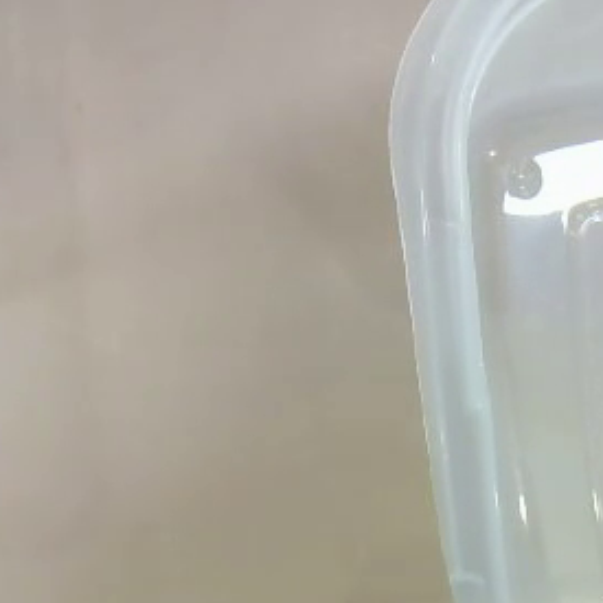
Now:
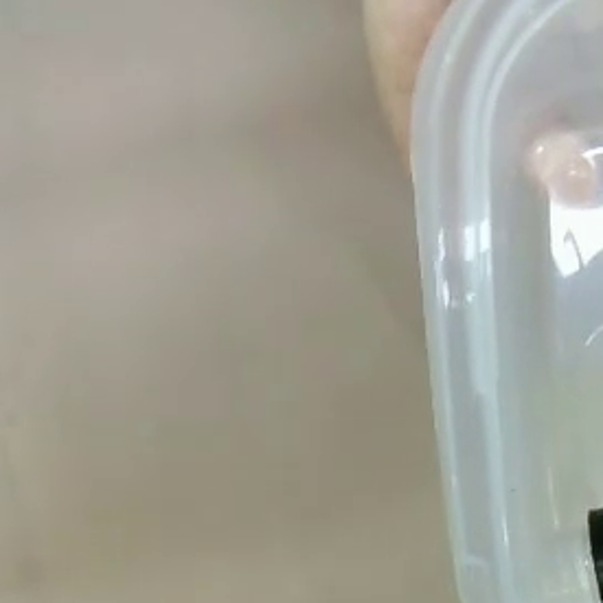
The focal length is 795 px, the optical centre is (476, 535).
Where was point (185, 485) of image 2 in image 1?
[236, 160]
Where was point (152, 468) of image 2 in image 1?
[206, 144]
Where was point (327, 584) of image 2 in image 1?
[366, 260]
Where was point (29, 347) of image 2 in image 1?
[104, 41]
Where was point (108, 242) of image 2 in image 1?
out of view
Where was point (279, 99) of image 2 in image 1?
out of view
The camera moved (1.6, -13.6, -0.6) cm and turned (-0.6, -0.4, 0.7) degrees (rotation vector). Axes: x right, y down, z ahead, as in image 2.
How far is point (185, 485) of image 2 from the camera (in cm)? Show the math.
In image 1: (236, 160)
Lens distortion: too large to triangulate
Depth by eye ≈ 29.6 cm
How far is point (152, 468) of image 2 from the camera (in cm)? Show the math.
In image 1: (206, 144)
Lens distortion: too large to triangulate
Depth by eye ≈ 29.2 cm
